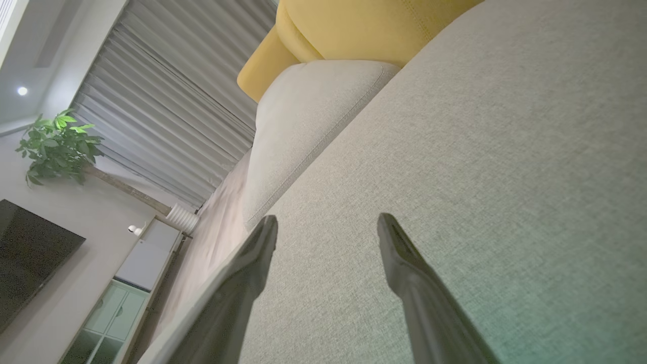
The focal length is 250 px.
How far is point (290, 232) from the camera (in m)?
0.307
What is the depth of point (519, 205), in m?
0.141
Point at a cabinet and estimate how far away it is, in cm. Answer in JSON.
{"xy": [132, 283], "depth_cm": 209.2}
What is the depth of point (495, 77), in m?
0.209
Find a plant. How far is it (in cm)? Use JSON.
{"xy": [55, 146], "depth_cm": 240.9}
